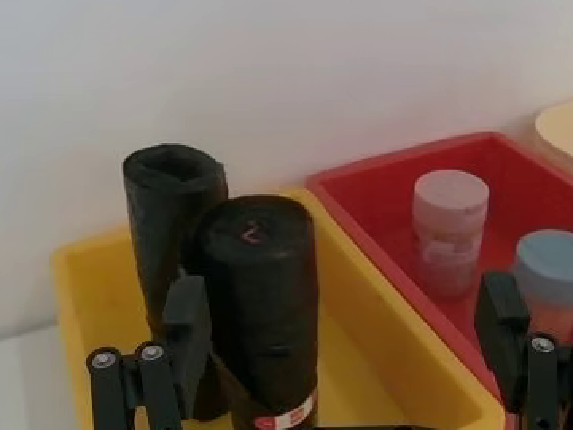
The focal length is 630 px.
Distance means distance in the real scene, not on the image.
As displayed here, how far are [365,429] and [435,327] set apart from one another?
0.231 m

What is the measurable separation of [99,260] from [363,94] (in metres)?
0.222

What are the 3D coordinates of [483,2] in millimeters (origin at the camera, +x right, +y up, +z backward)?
(152, 163, -479)

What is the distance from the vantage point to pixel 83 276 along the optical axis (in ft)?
1.365

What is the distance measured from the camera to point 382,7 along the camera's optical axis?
0.442m

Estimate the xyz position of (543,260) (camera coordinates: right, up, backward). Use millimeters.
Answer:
(153, -27, -363)

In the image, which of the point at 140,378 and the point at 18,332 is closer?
the point at 140,378

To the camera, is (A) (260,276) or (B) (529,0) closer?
(A) (260,276)

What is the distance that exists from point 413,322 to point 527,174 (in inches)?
9.05

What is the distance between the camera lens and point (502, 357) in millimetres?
151

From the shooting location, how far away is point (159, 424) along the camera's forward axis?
139mm

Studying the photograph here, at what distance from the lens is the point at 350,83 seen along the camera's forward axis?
1.503 feet

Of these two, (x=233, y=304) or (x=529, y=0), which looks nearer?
(x=233, y=304)

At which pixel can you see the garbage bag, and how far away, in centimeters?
(255, 312), 24.8 centimeters

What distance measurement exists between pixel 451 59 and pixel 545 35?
10.0cm

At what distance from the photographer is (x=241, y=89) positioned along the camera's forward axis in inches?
16.50

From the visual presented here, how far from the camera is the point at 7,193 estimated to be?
38.5cm

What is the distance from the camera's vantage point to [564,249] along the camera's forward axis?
37.0 centimetres
